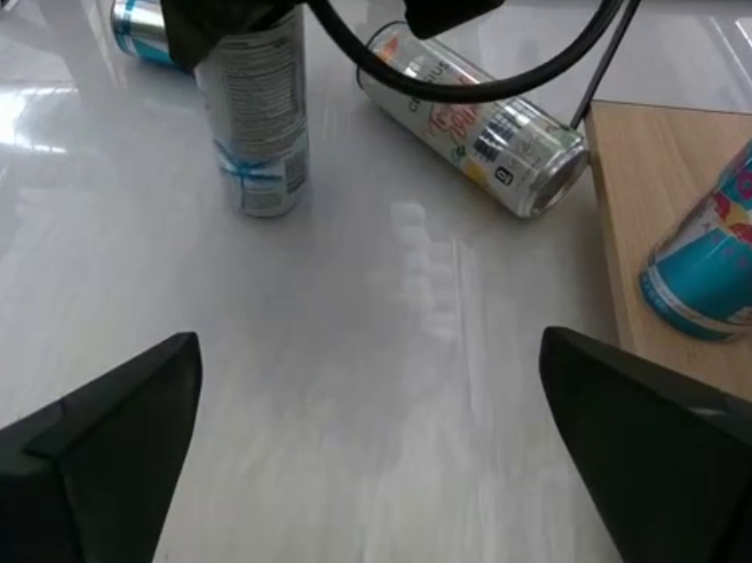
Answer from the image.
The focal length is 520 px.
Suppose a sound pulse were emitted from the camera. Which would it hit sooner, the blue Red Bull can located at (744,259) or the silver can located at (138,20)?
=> The blue Red Bull can.
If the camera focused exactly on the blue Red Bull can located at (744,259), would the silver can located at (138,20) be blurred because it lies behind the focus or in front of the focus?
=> Behind the focus.
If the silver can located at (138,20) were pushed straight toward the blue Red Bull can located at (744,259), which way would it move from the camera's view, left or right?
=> Right.
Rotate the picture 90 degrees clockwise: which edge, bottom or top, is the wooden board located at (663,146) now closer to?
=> Bottom.
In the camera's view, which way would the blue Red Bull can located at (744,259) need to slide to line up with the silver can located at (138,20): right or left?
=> Left.
